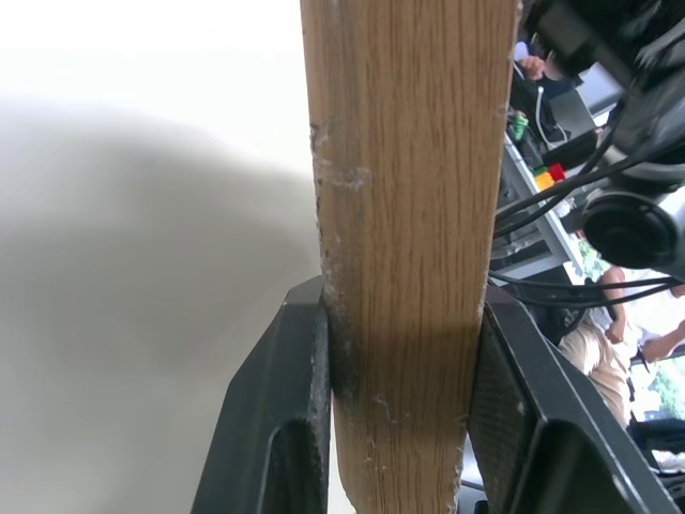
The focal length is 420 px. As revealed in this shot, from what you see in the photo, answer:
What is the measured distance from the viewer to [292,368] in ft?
0.20

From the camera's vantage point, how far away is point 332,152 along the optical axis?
6.1 centimetres

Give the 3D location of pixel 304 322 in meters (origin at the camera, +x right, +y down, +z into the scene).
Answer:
(-0.006, 0.010, 0.069)

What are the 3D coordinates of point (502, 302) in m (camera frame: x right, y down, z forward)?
(0.028, 0.008, 0.075)

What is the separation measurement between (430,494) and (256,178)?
0.543 ft

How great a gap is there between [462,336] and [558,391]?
1.6 centimetres

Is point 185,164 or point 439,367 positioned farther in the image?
point 185,164

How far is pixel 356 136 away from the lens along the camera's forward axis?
0.06 m

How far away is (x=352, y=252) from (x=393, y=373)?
23 millimetres

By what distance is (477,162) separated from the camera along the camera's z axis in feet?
0.20

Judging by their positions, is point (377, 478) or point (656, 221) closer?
point (377, 478)

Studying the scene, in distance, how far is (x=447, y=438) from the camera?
0.08m

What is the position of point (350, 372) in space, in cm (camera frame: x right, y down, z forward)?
(0.1, 2.0, 7.4)

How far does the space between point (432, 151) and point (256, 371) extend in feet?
0.13

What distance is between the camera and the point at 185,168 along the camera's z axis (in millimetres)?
181

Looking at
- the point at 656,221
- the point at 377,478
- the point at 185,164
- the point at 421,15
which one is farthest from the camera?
the point at 656,221

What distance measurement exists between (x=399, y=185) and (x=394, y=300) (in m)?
0.02

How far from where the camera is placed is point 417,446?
0.08 meters

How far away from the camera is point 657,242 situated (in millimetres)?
294

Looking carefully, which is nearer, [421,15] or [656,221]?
[421,15]

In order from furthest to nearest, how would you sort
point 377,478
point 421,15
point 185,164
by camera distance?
1. point 185,164
2. point 377,478
3. point 421,15

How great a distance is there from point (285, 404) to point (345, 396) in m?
0.02

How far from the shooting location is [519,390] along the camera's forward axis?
2.30 inches
